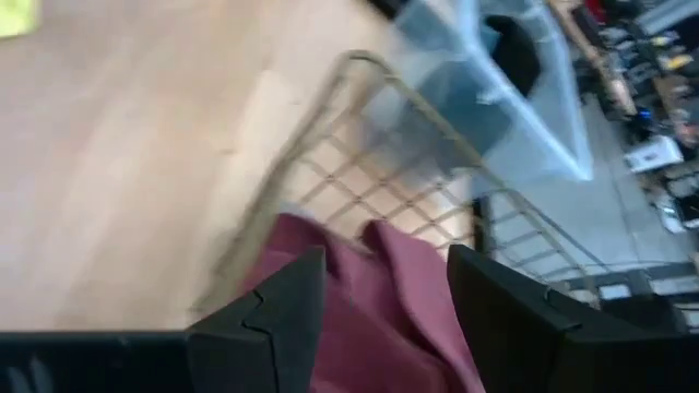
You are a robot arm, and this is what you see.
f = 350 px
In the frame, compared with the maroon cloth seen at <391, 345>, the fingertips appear higher.
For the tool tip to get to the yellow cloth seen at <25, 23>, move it 19.6 centimeters left, 7.9 centimeters up and 12.4 centimeters forward.
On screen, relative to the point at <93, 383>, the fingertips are higher.
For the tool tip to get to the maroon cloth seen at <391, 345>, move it 1.0 centimeters right, 8.0 centimeters down and 4.8 centimeters forward.
